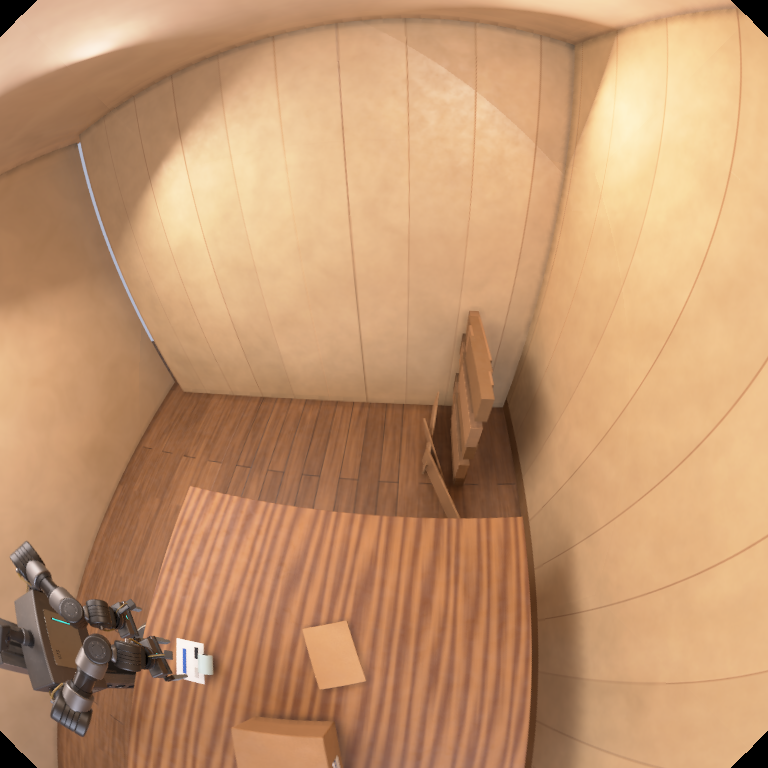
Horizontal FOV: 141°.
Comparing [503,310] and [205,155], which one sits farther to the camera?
[503,310]

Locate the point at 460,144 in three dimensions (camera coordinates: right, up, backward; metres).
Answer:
(0.349, 1.091, -1.098)

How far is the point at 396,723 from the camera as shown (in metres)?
0.525

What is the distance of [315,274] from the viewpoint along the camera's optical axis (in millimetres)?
1670

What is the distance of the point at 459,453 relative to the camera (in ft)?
5.489

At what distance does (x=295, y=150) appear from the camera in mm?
1162

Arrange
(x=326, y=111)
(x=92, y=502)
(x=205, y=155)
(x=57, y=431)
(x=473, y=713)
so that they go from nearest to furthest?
(x=473, y=713) < (x=326, y=111) < (x=205, y=155) < (x=57, y=431) < (x=92, y=502)

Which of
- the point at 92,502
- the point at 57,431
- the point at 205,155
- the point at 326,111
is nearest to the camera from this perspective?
the point at 326,111

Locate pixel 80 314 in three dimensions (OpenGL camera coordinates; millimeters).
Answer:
(-2201, 504, -1454)

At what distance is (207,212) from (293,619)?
1969 mm

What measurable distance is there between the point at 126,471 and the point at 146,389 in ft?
2.508

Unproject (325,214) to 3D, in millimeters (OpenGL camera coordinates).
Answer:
(-298, 864, -1410)

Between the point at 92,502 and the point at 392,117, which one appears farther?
the point at 92,502

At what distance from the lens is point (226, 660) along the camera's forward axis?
643mm

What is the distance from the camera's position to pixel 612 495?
2.773ft

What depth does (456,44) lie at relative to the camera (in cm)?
73.1

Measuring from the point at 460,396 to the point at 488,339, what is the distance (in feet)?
1.510

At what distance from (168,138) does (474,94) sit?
5.183ft

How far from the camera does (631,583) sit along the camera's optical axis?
0.615 metres

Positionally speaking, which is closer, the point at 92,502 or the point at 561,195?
the point at 561,195

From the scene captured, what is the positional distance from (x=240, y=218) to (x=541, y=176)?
5.181ft

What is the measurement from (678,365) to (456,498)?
1.514 metres

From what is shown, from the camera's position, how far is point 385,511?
5.898 ft
